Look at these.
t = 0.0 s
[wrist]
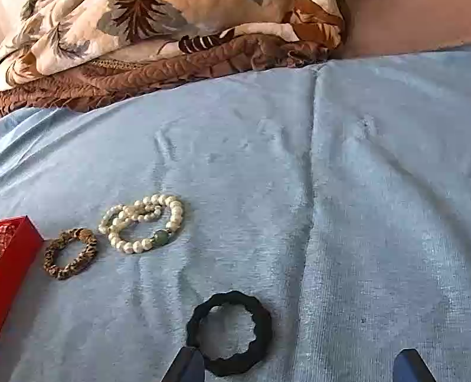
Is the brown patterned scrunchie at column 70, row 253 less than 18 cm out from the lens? No.
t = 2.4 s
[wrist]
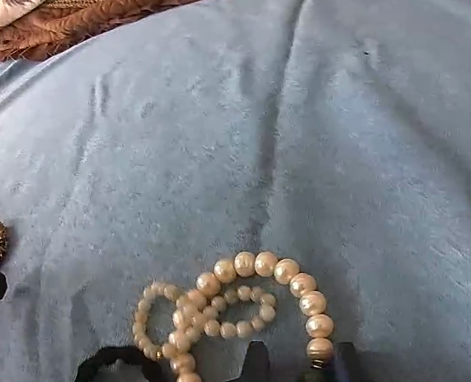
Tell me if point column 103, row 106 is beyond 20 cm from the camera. Yes.
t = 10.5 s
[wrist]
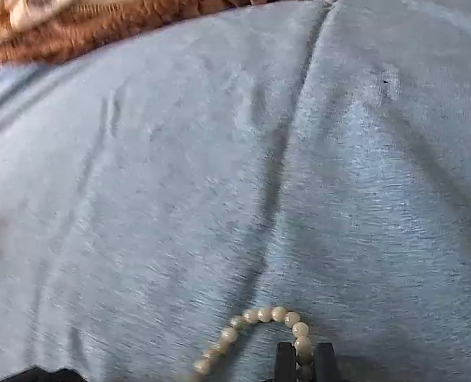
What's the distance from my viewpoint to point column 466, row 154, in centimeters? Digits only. 15.0
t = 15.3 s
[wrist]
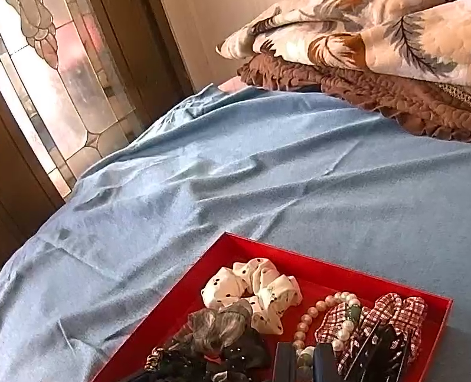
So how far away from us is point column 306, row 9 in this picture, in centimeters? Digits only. 62.8
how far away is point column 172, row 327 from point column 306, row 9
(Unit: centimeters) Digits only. 59.7
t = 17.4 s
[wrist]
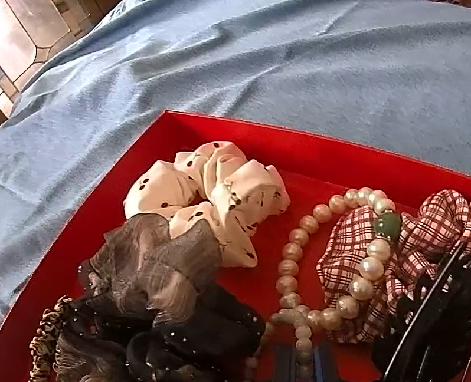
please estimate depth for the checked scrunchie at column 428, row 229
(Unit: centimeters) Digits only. 12.8
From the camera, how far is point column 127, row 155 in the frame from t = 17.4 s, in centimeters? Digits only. 22.7
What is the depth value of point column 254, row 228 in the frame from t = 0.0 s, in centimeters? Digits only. 27.6
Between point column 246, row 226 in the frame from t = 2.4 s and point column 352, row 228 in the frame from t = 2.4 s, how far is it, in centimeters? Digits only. 4.7
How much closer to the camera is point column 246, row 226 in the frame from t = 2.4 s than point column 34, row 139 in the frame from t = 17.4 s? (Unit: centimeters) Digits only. 23.2
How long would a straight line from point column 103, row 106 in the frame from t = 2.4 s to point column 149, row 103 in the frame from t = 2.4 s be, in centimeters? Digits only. 5.5
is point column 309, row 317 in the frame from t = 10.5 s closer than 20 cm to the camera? Yes.
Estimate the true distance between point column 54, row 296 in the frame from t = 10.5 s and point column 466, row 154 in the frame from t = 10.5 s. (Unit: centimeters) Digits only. 23.5
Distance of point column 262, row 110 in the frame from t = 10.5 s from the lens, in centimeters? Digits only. 22.5
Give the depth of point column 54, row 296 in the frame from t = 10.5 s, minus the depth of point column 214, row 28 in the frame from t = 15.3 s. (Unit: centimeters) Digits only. -96.6
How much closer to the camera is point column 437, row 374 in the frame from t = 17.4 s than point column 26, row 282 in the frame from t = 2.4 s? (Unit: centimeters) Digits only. 10.1
